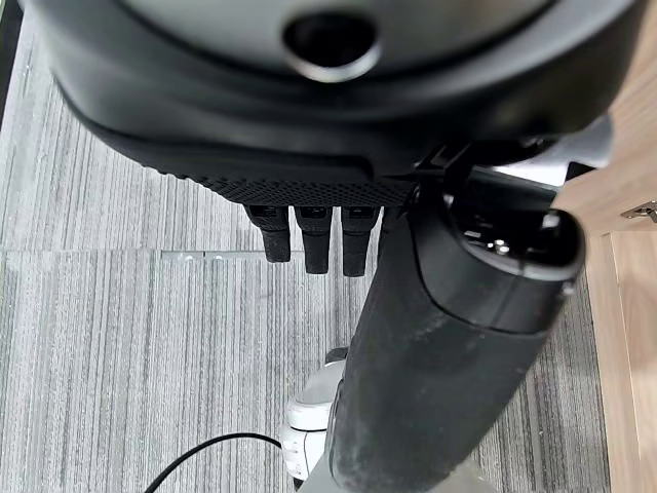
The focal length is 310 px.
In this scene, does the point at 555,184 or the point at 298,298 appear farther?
the point at 298,298

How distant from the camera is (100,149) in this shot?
0.62m

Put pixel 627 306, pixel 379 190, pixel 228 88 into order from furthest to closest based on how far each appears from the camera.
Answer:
pixel 627 306
pixel 379 190
pixel 228 88

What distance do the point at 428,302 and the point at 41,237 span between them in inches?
30.91

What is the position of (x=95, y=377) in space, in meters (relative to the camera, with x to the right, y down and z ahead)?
(-0.435, 0.210, 0.553)

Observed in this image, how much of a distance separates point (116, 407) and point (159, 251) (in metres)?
0.28

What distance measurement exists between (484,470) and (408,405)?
2.026ft

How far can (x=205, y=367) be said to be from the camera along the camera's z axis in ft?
1.84

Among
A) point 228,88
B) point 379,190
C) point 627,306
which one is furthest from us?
point 627,306

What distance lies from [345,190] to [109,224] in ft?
2.24

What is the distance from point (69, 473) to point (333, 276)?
1.857ft

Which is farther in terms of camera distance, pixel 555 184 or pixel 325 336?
pixel 325 336

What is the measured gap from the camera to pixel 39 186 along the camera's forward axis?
0.60 metres

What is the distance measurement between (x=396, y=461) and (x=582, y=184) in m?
0.57

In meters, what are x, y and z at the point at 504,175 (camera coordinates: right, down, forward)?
(0.032, -0.016, 0.061)

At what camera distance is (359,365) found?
0.287ft

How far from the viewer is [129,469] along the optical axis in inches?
20.97

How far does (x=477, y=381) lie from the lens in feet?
0.22

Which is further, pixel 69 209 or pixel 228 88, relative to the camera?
pixel 69 209

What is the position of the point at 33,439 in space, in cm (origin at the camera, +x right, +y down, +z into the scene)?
(-53.6, 31.4, 53.2)

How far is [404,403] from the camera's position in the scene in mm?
78

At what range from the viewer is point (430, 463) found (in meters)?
0.09

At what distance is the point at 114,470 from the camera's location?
53.1 centimetres
